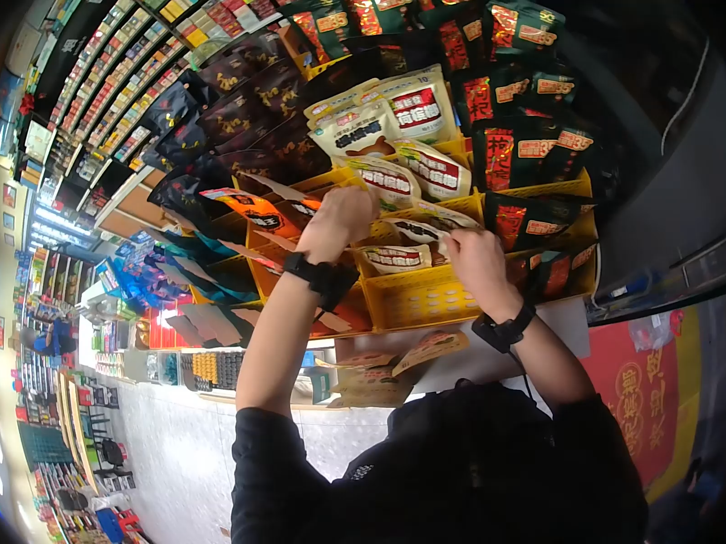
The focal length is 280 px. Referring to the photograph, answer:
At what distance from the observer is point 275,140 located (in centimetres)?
47.4

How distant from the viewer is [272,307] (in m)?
0.312

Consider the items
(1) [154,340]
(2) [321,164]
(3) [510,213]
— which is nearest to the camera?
(3) [510,213]

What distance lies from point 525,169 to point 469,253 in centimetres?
22.5

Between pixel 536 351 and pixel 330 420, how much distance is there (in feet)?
4.873

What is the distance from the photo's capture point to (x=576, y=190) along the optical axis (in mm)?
416

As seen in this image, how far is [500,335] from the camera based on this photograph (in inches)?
14.45

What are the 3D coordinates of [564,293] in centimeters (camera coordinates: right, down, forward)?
(45.0, 4.6, 50.3)

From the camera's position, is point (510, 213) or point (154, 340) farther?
point (154, 340)

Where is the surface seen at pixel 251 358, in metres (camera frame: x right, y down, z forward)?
(-0.130, 0.101, 0.295)

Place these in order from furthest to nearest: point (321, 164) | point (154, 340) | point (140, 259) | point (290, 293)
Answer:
point (154, 340) > point (140, 259) > point (321, 164) > point (290, 293)

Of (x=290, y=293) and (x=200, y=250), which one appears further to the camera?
(x=200, y=250)

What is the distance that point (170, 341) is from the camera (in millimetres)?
815

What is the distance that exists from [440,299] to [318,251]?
42.1cm

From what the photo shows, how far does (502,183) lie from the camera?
0.456 m

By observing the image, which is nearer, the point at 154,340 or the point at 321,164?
the point at 321,164

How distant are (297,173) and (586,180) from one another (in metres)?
0.620

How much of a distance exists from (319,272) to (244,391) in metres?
0.171

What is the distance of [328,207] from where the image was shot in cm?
36.2

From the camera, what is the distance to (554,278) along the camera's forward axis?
445 millimetres

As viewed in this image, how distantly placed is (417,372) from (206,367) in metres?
0.605

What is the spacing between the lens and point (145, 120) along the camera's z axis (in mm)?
528

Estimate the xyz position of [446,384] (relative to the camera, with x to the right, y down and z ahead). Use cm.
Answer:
(20.0, 26.6, 60.1)
